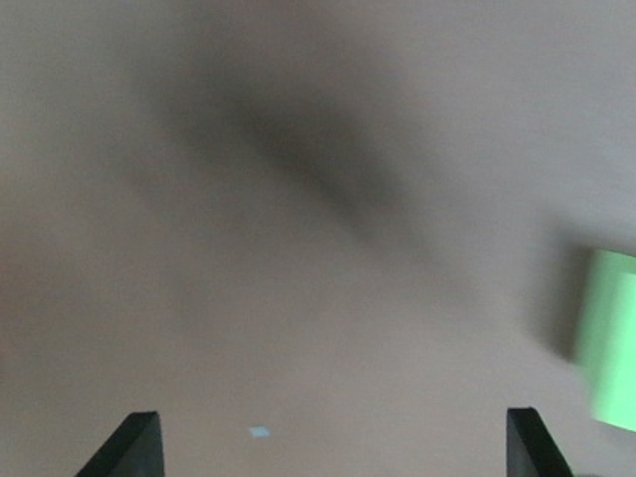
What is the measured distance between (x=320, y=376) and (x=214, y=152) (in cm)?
13.0

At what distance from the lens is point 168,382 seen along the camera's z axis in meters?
0.34

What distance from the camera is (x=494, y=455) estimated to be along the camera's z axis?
0.961 feet

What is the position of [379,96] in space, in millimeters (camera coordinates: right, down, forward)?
(30, -70, 283)

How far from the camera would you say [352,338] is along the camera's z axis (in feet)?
1.00

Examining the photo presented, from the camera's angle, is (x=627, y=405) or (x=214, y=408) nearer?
(x=627, y=405)

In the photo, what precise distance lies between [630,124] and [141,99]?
24.7cm

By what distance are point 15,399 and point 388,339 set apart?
9.07 inches

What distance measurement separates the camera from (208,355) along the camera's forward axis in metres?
0.33

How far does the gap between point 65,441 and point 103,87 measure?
0.21 meters

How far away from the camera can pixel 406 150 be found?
28.3 cm

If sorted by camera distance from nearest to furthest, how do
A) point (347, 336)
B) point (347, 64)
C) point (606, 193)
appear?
point (606, 193) → point (347, 64) → point (347, 336)

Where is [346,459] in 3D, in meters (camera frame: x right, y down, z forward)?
(0.016, 0.117, 0.317)

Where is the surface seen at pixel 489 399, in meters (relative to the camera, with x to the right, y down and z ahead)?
(0.086, 0.080, 0.290)

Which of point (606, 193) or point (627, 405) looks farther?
point (606, 193)

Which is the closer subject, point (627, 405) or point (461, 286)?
point (627, 405)

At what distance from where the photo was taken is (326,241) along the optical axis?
302mm

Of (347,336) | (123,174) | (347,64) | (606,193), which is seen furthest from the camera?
(123,174)

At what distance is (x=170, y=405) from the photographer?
0.34 metres

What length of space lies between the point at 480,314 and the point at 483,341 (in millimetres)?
14

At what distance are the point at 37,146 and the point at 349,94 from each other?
182mm

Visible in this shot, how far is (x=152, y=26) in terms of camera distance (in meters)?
0.31

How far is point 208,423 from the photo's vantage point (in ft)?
1.10
